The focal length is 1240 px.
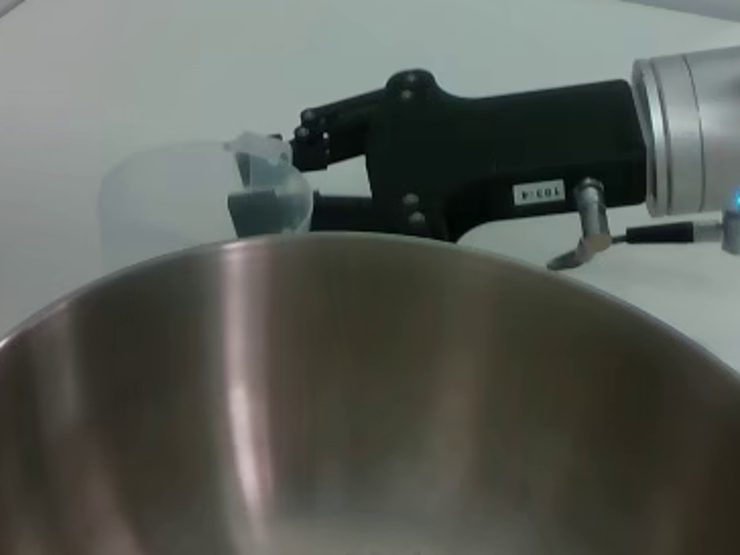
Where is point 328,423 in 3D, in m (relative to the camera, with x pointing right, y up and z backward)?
(-0.013, -0.046, -0.388)

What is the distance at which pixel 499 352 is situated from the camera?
38.1cm

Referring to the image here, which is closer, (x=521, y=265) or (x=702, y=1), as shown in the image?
(x=521, y=265)

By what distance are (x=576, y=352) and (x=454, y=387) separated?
0.040 meters

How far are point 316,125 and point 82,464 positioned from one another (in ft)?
0.570

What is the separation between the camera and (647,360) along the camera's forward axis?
0.358m

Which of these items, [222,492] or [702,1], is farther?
[702,1]

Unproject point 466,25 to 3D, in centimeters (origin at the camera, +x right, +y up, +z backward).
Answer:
(5.6, 14.5, -71.1)

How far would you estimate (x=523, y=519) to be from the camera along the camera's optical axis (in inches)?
14.97

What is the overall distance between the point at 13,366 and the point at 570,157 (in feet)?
0.645

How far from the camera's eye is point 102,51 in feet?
2.123

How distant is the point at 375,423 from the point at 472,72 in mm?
320

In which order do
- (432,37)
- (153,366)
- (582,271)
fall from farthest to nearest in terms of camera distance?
(432,37)
(582,271)
(153,366)

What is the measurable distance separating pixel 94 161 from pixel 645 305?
9.86 inches

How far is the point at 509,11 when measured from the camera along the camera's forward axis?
731 millimetres

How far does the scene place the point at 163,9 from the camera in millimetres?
695

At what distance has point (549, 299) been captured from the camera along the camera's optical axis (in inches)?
14.71

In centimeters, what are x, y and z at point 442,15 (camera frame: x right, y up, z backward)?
(4.2, 15.3, -71.9)

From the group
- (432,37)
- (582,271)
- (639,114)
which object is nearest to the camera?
(639,114)

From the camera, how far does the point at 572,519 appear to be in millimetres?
372

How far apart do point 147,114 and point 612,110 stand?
26.1 cm

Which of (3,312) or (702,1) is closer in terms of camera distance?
(3,312)

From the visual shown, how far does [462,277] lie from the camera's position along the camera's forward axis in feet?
1.252
